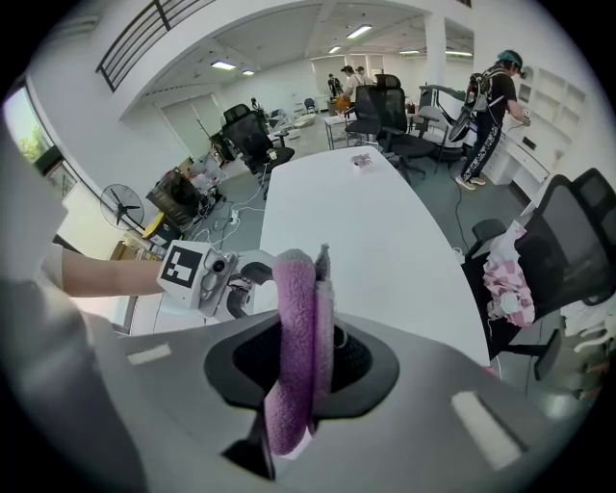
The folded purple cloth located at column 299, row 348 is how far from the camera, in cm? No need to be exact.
The folded purple cloth located at column 299, row 348 sits about 7 cm away.
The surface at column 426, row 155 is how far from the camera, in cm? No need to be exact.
The surface at column 426, row 155 sits about 110 cm away.
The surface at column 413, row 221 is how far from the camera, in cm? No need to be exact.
The surface at column 413, row 221 sits about 40 cm away.
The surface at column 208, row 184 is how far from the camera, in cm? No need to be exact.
The surface at column 208, row 184 sits about 263 cm away.
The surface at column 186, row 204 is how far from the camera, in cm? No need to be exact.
The surface at column 186, row 204 sits about 203 cm away.
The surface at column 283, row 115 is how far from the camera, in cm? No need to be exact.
The surface at column 283, row 115 sits about 506 cm away.
